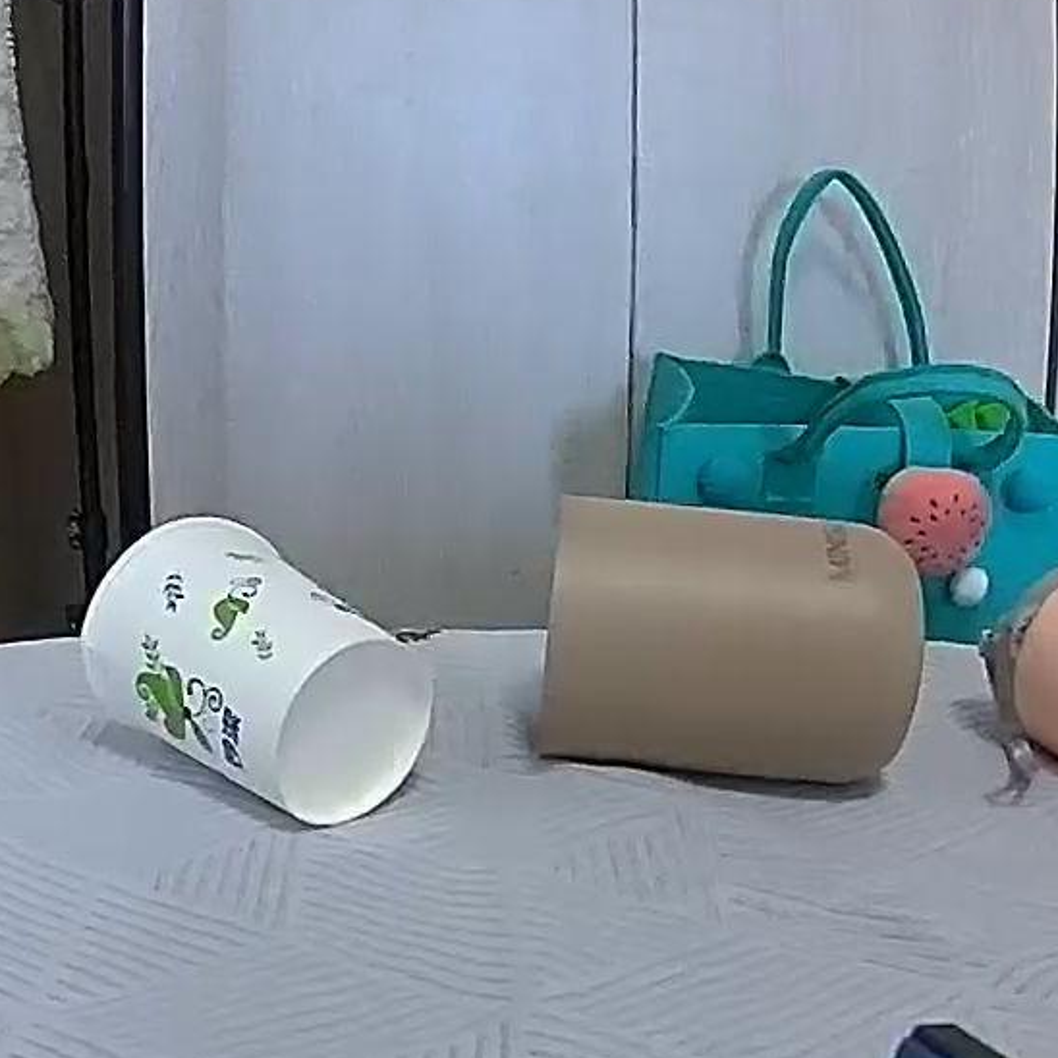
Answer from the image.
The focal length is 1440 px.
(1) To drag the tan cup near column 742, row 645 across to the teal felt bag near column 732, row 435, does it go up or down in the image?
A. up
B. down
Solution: A
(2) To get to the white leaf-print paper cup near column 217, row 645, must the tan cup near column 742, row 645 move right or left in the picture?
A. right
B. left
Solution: B
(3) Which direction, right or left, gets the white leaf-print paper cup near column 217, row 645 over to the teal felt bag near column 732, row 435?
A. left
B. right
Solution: B
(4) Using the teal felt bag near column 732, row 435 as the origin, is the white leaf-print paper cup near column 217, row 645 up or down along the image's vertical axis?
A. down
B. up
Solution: A
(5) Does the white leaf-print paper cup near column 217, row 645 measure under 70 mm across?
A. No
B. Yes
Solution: B
